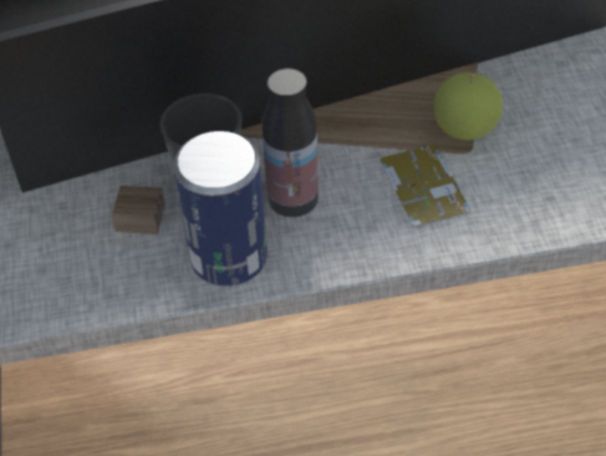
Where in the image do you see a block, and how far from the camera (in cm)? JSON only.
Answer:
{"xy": [138, 209], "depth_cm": 91.6}

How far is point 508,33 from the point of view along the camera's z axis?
1.04 m

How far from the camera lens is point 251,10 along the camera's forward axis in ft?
2.98

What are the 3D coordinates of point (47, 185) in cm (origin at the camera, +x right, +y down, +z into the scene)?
(-23.2, -3.9, 96.7)

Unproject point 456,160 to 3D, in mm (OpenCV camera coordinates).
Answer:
(139, -62, 974)

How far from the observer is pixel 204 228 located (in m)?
0.83

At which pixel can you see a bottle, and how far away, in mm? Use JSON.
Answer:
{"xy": [290, 146], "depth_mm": 868}

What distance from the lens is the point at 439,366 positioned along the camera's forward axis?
1878mm

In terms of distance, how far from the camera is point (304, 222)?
93.1 cm

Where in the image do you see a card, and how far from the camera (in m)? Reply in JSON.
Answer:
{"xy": [424, 185], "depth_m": 0.952}

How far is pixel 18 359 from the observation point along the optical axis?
87.5 cm

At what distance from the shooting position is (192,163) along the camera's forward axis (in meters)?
0.81

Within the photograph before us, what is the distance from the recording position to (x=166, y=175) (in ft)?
3.19

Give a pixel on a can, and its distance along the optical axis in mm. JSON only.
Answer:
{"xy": [222, 207], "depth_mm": 808}
